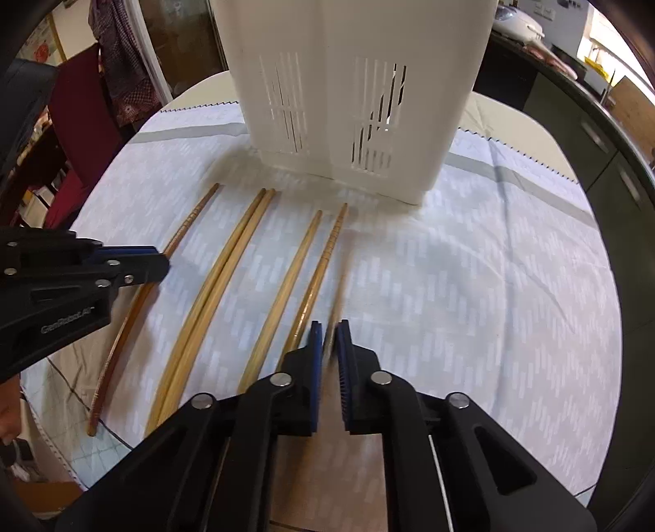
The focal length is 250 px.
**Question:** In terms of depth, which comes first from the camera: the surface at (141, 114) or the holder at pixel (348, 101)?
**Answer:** The holder at pixel (348, 101).

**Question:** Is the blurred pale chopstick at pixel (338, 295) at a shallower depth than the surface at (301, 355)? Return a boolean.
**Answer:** False

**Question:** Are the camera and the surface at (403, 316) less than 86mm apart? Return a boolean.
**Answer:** False

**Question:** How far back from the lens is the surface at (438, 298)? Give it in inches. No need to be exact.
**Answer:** Approximately 5in.

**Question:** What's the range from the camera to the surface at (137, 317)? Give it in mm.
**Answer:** Approximately 136mm.

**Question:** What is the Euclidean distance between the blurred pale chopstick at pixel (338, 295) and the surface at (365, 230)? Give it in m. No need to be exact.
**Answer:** Approximately 0.05m.

